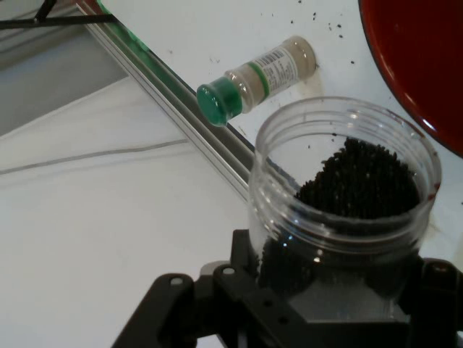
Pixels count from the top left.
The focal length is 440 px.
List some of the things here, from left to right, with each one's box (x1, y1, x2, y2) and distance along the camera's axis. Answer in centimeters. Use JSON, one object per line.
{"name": "spice bottle", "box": [197, 36, 316, 126], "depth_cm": 35.4}
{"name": "red plate", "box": [359, 0, 463, 157], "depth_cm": 23.3}

